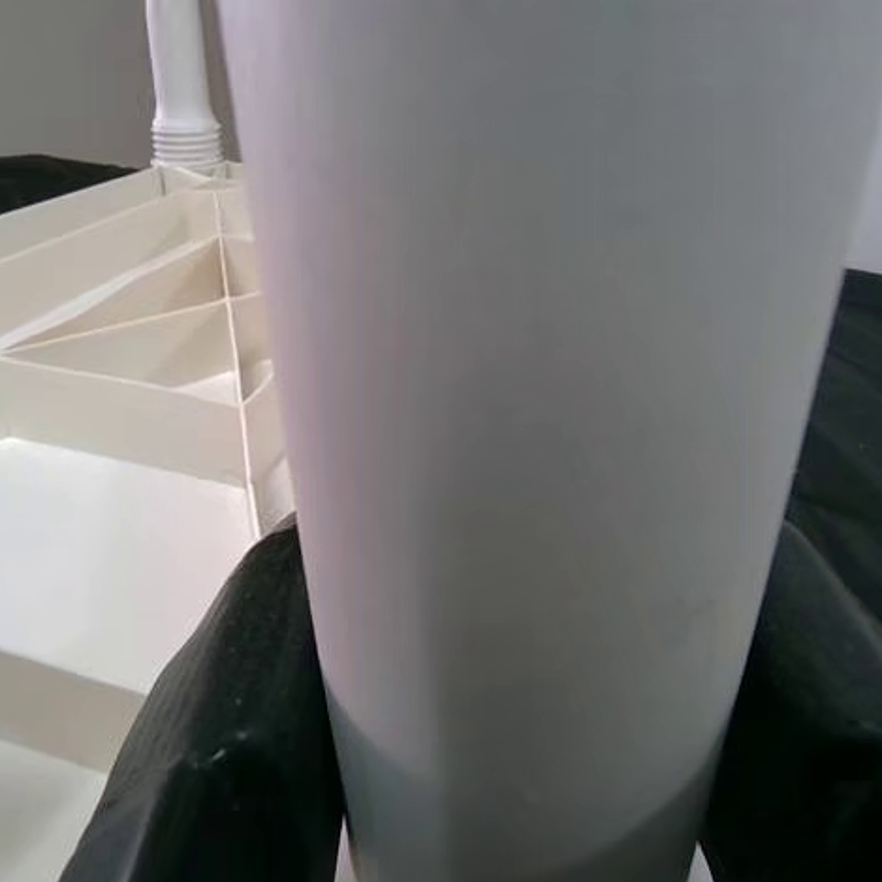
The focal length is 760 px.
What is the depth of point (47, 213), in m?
0.417
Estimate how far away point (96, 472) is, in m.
0.253
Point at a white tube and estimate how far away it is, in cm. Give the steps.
Location: (185, 128)
Edges: (155, 84), (208, 81)
Apparent size = √((208 − 155)² + (84 − 81)²) = 53 px
Actual size ≈ 3.3 cm
Depth = focal length × actual size ÷ apparent size = 760 × 3.3 ÷ 53 = 47.3 cm
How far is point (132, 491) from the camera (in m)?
0.244
